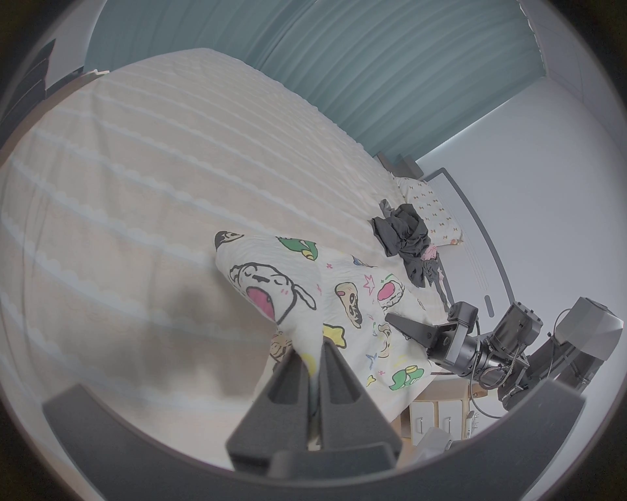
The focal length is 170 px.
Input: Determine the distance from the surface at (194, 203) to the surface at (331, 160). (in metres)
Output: Close to 0.509m.
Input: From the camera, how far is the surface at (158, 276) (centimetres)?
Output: It's 13.6cm away.
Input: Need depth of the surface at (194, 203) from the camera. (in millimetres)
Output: Roughly 198mm from the viewpoint.
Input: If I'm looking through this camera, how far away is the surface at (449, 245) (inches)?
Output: That's 43.5in.
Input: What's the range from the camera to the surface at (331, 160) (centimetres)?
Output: About 56.9cm from the camera.
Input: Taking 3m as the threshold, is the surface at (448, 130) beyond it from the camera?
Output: No
